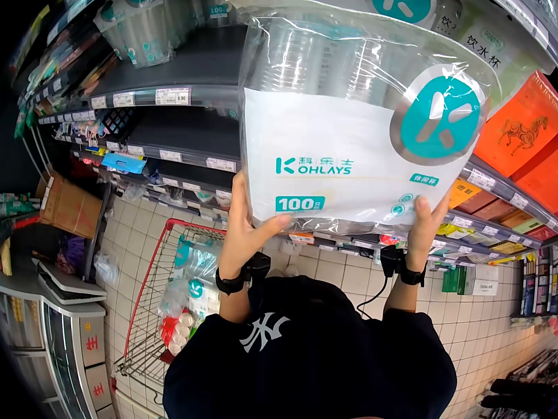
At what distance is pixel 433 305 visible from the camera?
135.1 cm

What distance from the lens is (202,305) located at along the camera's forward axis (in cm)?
73.7

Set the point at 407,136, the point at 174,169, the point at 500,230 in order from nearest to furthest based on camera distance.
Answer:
the point at 407,136
the point at 500,230
the point at 174,169

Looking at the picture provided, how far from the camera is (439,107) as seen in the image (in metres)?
0.12

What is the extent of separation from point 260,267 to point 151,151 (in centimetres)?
59.4

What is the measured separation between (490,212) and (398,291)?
0.47 m

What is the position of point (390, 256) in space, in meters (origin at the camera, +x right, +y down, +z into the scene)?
(0.191, 0.083, 0.332)

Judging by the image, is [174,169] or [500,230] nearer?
[500,230]

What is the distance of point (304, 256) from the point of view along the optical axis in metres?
1.51

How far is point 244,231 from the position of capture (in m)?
0.27

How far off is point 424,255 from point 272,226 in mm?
241

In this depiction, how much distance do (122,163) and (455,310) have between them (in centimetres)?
267.4

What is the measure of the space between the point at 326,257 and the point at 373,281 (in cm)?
41.5

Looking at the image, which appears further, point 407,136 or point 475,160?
point 475,160

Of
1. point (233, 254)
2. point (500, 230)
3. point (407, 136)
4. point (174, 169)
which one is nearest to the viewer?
point (407, 136)

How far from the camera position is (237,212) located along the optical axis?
0.27 m

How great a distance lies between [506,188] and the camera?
296mm

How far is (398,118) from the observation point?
135 millimetres

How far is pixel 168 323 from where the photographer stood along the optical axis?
710mm

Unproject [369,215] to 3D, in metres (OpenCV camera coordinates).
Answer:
(0.111, 0.007, 0.249)

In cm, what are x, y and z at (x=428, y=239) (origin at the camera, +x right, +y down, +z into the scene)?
(21.3, 4.5, 25.3)

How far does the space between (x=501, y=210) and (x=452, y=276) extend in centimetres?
125.9
